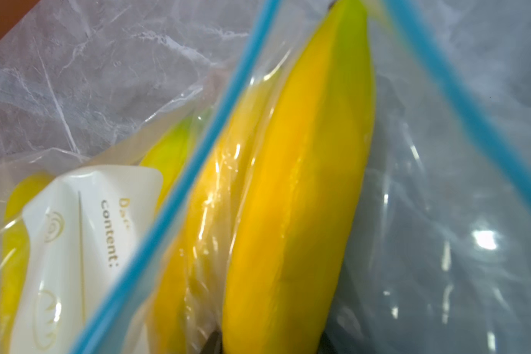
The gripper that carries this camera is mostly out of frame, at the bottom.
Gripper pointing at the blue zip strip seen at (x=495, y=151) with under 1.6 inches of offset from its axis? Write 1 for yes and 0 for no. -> 0
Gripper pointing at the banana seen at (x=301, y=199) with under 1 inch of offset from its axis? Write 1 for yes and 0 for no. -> 0
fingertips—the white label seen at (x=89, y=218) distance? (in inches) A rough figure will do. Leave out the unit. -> 4
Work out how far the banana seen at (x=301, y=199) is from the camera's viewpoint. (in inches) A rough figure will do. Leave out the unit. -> 3
